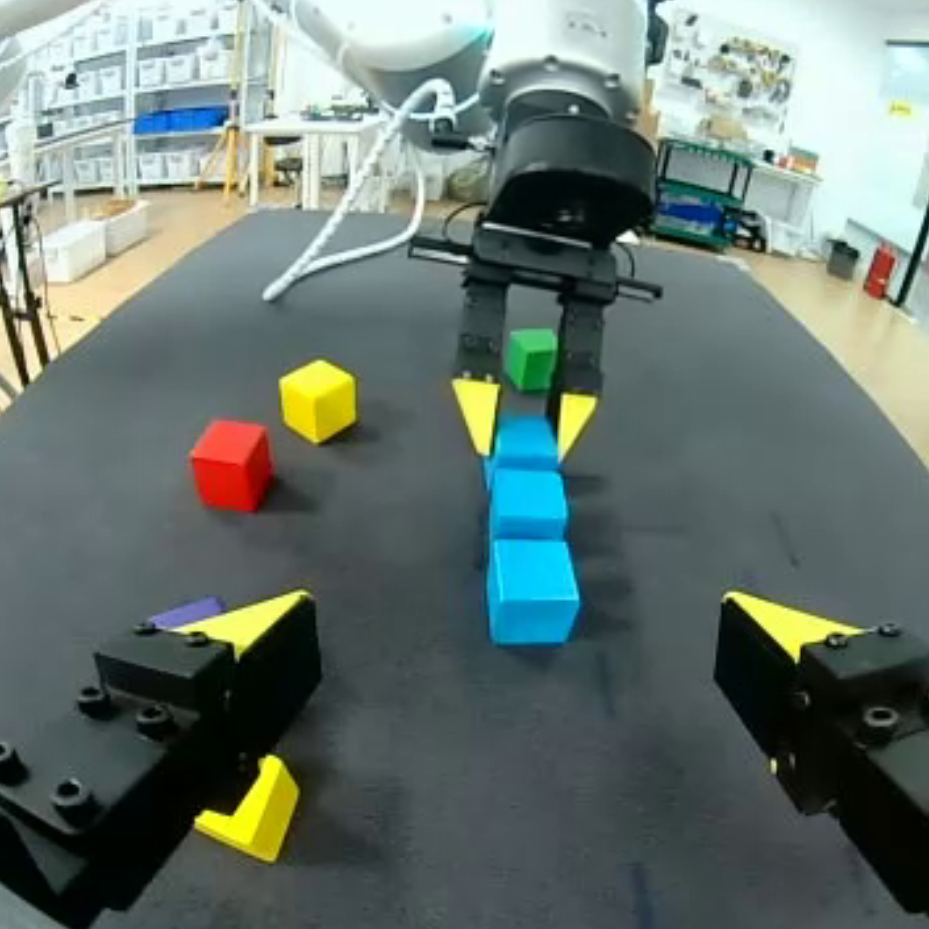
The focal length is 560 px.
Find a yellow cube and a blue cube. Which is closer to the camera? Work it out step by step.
Yellow cube: pixel (319, 393), depth ≈ 27.3 cm
Blue cube: pixel (530, 577), depth ≈ 19.7 cm
Comparison: 19.7 < 27.3
Answer: blue cube
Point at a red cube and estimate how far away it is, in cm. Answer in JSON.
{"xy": [232, 453], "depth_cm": 22.2}
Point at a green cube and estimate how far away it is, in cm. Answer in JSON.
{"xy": [530, 361], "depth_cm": 35.5}
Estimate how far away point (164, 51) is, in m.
3.076
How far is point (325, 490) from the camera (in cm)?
25.7
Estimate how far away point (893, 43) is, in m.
3.349
